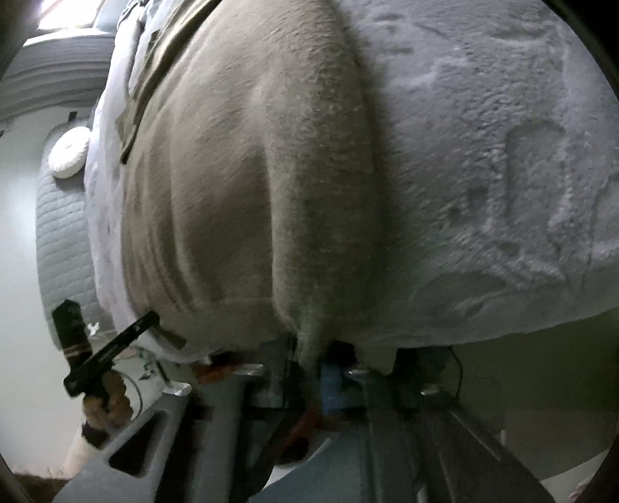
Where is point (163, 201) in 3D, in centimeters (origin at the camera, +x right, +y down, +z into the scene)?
(-10.3, -4.6, 14.8)

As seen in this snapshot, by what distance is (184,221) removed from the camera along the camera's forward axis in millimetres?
122

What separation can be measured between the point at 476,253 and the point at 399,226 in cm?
2.8

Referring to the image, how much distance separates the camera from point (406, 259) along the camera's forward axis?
0.076 meters

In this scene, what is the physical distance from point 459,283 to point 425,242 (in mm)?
19

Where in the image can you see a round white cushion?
(69, 150)

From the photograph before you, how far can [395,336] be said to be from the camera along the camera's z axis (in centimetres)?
9.3

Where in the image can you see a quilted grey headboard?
(62, 231)

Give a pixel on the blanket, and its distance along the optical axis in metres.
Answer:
[483,174], 0.052 metres

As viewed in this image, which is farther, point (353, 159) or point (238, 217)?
point (238, 217)

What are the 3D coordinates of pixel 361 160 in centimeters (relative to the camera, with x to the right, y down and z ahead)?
(1.8, -3.2, 6.7)

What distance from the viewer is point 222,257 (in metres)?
0.117

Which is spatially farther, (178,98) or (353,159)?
(178,98)

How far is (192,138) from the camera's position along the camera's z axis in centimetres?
11.1

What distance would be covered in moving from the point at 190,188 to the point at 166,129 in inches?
3.34

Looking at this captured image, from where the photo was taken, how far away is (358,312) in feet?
0.300

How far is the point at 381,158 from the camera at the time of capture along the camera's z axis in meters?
0.066

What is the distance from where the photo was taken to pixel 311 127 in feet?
0.209

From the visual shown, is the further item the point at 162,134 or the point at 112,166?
the point at 112,166

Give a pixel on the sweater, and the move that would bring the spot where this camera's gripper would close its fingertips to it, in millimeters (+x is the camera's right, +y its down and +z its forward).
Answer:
(231,174), offset (-32, -75, -36)
